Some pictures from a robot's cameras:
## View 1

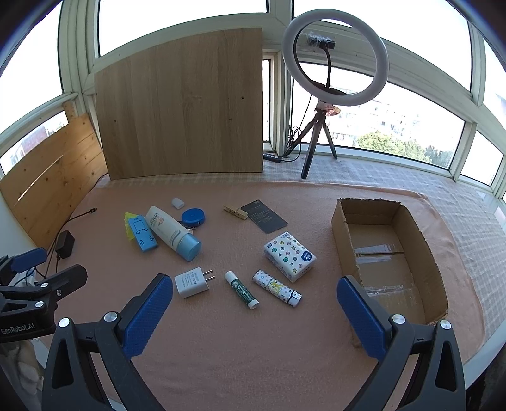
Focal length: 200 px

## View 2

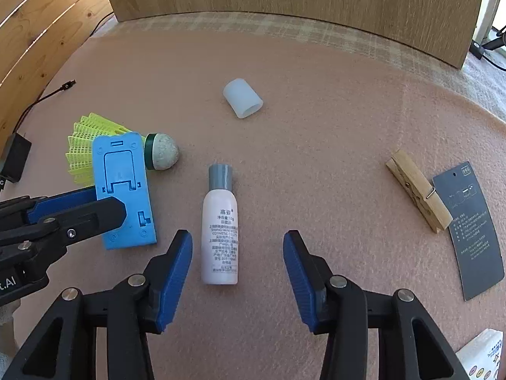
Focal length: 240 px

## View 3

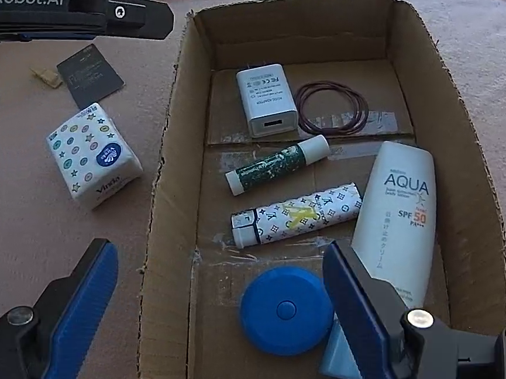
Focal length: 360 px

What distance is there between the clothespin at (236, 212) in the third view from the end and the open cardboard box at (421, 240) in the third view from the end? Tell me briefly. Around 0.382 meters, point to point.
